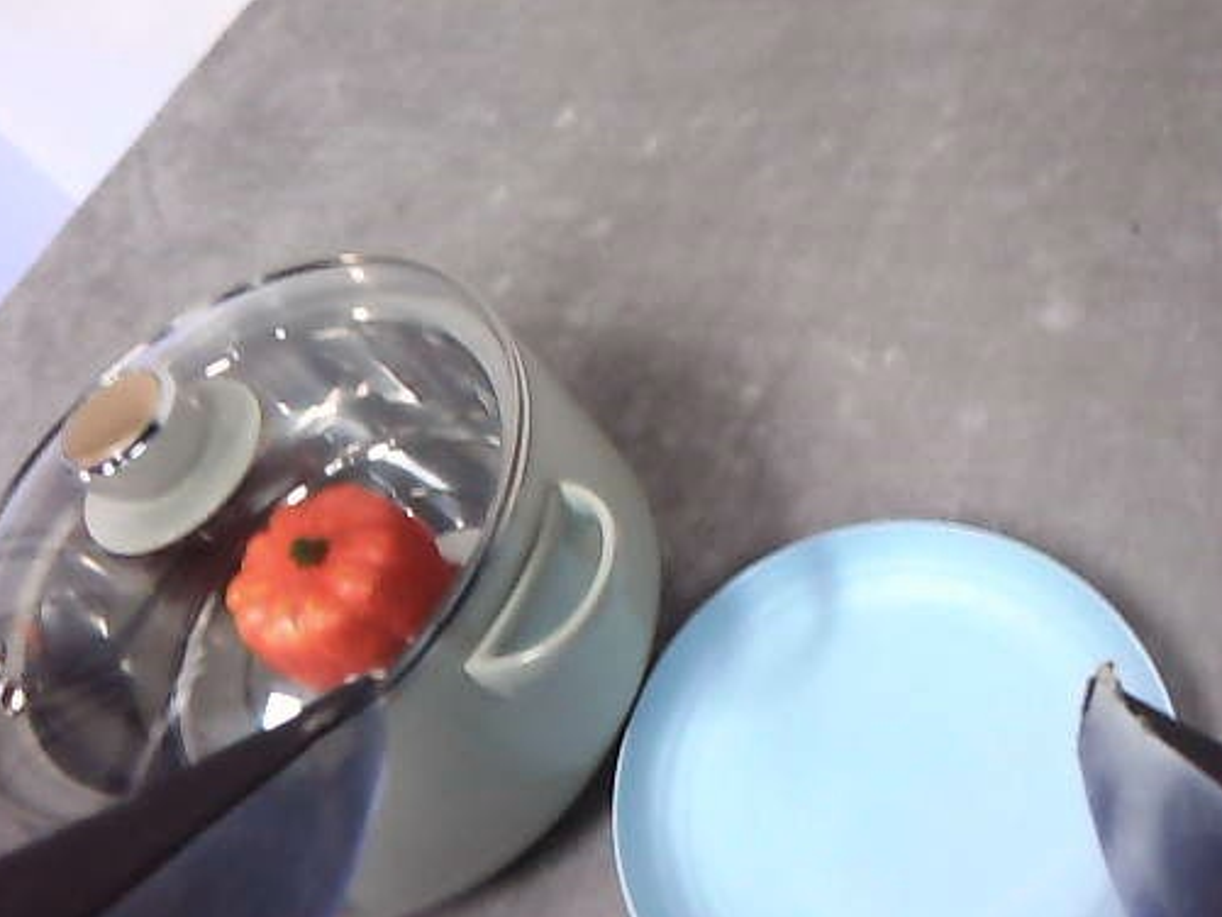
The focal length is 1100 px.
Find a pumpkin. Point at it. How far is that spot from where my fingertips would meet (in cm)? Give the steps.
Where the fingertips would meet: at (733, 706), depth: about 13.4 cm
Pumpkin: at (330, 586), depth: about 40.1 cm
Ahead = object depth - fingertip depth = 40.1 - 13.4 = 26.7 cm
Right of the fingertips: about -14.7 cm
Down from the fingertips: about 0.8 cm
Distance = sqrt(ahead^2 + right^2 + down^2) = sqrt(26.7^2 + (-14.7)^2 + 0.8^2) = 30.5 cm
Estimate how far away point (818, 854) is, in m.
0.40
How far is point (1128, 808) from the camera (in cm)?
11.8
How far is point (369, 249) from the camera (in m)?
0.69
